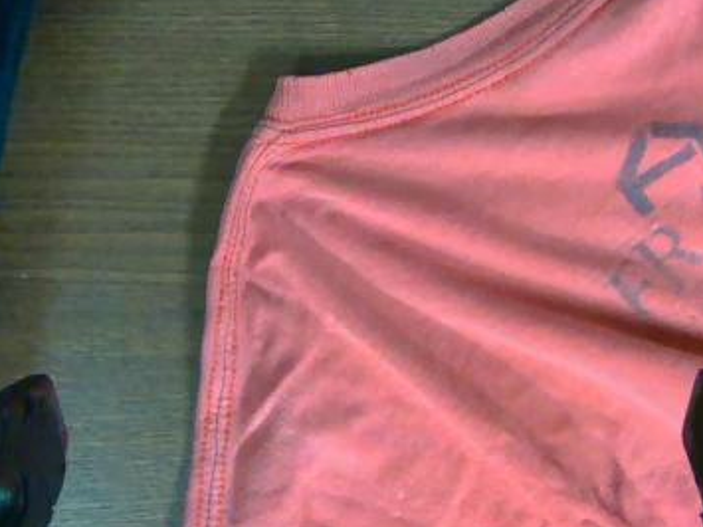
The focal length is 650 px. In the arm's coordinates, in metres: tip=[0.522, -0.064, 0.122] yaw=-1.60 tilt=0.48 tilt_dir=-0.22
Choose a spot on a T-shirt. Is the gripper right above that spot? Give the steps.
T-shirt: pixel (666, 181)
Going straight down, the gripper lands at: (339, 283)
Error right in the image ≈ 0.118 m
Error up in the image ≈ 0.036 m
Image right, in the arm's axes = (cos(yaw), sin(yaw)) = (cos(-1.60), sin(-1.60)) = (-0.029, -1.000)
Image up, in the arm's axes = (-sin(yaw), cos(yaw)) = (1.000, -0.029)
Move = error right × image right + error up × image up = 0.118 × (-0.029, -1.000) + 0.036 × (1.000, -0.029) = (0.033, -0.119) m
New position = tip + move = (0.522, -0.064) + (0.033, -0.119) = (0.555, -0.183) m
Length of the move = √(0.033² + (-0.119)²) = 0.123 m
Lined up (within 0.02 m)? 0.123 ≥ 0.02, so no
